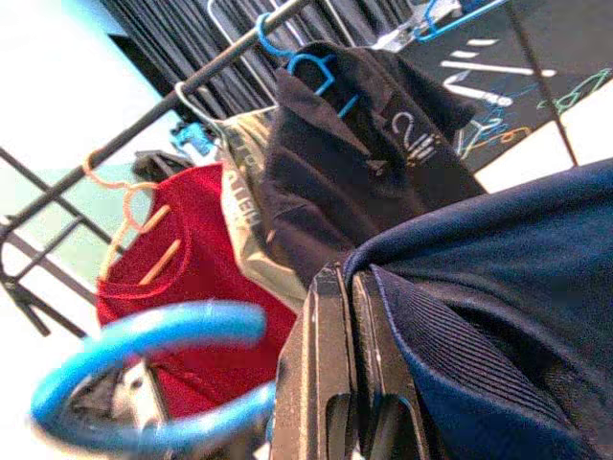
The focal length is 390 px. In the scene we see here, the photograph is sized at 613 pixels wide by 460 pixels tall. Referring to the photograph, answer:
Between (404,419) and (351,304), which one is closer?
(404,419)

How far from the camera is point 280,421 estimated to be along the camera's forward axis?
0.209ft

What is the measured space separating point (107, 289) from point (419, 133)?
0.54m

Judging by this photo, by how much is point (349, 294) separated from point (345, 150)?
1.540 ft

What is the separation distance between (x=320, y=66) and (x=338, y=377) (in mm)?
545

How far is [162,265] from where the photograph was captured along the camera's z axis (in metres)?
0.61

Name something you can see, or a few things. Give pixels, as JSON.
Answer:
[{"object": "hook", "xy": [135, 346]}]

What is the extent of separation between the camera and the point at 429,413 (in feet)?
0.20

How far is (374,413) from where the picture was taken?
0.208ft

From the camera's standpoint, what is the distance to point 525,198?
0.340 ft

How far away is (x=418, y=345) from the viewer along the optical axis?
0.225ft

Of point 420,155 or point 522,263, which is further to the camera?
point 420,155

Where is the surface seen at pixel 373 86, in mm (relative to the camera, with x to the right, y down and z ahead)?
(98, -202, 564)

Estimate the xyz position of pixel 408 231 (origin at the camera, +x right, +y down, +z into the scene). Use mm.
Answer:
(28, 2, 106)

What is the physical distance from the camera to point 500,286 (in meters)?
0.10

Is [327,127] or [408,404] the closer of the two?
[408,404]

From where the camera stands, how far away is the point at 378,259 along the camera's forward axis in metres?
0.10

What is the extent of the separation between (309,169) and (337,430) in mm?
443
